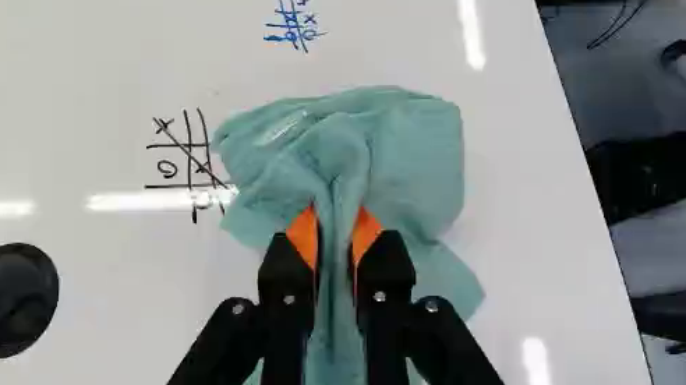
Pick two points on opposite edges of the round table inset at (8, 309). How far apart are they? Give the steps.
True span ≈ 9.1 cm
Edge pixels: (8, 244), (8, 357)
Span in the image = 357 - 244 = 113 px
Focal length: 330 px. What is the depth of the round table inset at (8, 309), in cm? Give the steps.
Depth = focal length × true span / span in the image = 330 × 9.1 / 113 = 26.6 cm
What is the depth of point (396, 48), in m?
0.330
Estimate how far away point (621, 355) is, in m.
0.255
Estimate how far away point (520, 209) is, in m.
0.286
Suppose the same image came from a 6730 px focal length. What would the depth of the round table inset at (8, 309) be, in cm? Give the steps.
Depth = focal length × true span / span in the image = 6730 × 9.1 / 113 = 542.0 cm
